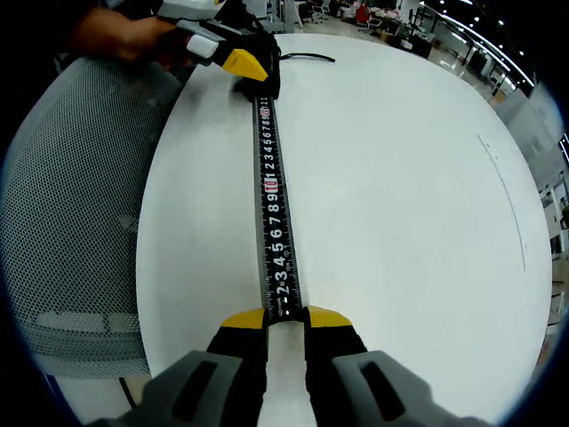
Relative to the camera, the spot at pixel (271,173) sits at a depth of 15.2 centimeters.
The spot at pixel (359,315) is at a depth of 12.5 centimeters.
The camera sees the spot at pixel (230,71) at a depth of 14.6 centimeters.
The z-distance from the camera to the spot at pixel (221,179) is 16.6 centimeters.
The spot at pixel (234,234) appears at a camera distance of 14.8 centimeters.
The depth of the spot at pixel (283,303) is 11.4 centimeters.
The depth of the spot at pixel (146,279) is 13.3 centimeters.
